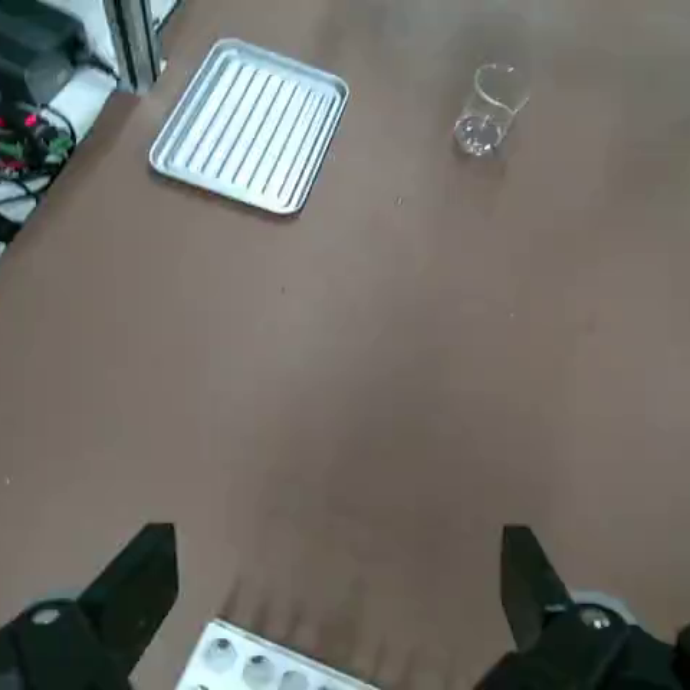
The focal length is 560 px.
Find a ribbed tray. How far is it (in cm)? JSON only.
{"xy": [246, 135], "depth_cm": 73.1}
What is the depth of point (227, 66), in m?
0.770
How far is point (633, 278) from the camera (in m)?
0.778
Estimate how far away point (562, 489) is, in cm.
63.3
